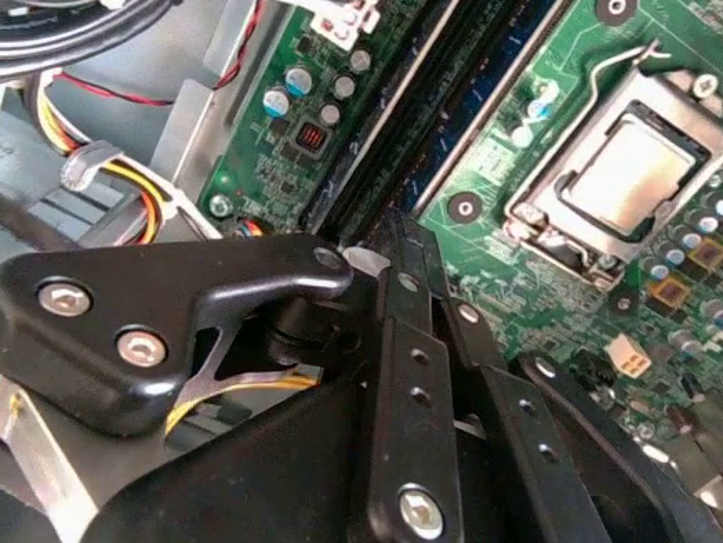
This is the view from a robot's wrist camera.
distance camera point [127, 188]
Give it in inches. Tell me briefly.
Point [127, 188] sits 6.8 in from the camera.
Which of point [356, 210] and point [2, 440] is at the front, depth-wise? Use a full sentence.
Of point [356, 210] and point [2, 440], the camera is closer to point [2, 440].
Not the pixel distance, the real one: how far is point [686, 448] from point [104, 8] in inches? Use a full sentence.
Point [104, 8] lies at a distance from point [686, 448] of about 10.5 in.
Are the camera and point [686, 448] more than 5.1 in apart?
yes
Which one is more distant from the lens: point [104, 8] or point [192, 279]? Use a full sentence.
Between point [104, 8] and point [192, 279], the object deeper in the scene is point [104, 8].
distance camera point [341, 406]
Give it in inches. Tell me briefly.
The picture puts point [341, 406] at a depth of 3.3 in.
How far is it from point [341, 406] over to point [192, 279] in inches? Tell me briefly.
Point [341, 406] and point [192, 279] sit about 1.3 in from each other.
